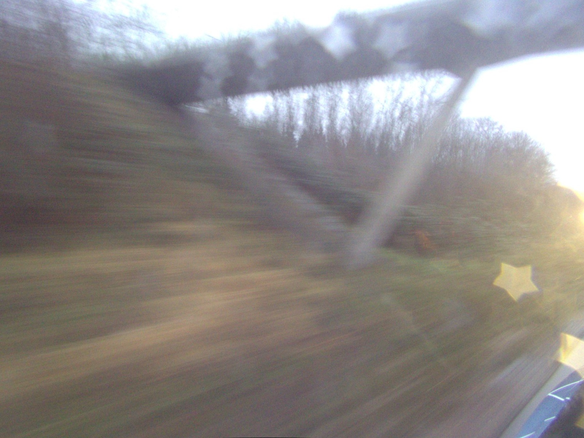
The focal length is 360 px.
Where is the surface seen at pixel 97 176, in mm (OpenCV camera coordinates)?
(-3386, -706, 6090)

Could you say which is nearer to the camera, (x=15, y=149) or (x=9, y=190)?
(x=9, y=190)

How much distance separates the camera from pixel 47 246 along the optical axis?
468cm

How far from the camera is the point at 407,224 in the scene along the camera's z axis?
13045 mm

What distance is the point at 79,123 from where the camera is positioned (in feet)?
19.4

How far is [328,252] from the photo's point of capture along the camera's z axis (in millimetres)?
8080

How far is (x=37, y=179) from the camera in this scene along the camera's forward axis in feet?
16.5

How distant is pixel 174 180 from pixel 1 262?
2.91 m

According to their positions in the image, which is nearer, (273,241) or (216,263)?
(216,263)

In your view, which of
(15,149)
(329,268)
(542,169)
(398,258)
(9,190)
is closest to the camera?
(9,190)

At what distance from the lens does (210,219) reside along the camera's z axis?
620cm

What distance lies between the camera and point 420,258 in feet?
39.8

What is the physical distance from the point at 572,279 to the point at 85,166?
423 inches

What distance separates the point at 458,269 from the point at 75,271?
381 inches

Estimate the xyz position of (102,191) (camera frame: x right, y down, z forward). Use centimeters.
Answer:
(-289, -41, 534)

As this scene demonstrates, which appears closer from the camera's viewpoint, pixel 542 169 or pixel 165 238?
pixel 165 238

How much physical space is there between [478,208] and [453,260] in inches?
344

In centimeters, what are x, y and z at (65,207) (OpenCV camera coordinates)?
(-337, -17, 518)

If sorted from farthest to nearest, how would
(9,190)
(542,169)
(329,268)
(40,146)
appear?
(542,169)
(329,268)
(40,146)
(9,190)

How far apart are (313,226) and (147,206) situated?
15.9ft

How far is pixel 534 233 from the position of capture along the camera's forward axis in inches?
870

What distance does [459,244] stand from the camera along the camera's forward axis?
1496 cm

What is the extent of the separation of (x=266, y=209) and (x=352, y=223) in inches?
274
